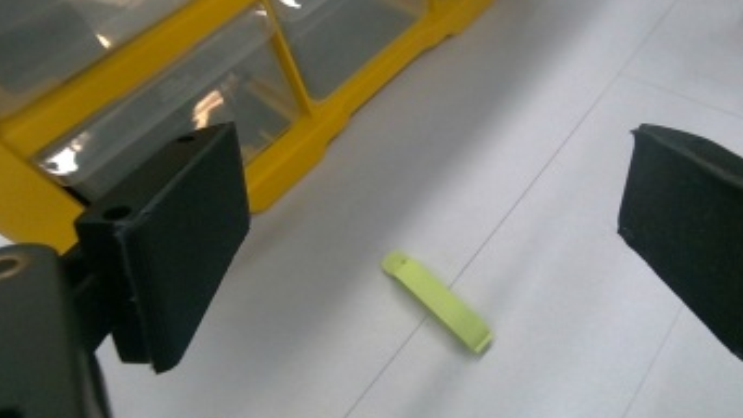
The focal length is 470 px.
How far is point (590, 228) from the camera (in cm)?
24.6
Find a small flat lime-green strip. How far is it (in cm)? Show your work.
Pixel: (438, 302)
Edges: (391, 254), (488, 346)
Size in pixels = √((488 − 391)² + (346 − 254)²) = 134 px
Physical size ≈ 6.8 cm
Distance = focal length × physical size ÷ size in pixels = 470 × 6.8 ÷ 134 = 23.9 cm
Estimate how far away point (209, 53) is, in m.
0.209
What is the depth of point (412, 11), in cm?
31.6
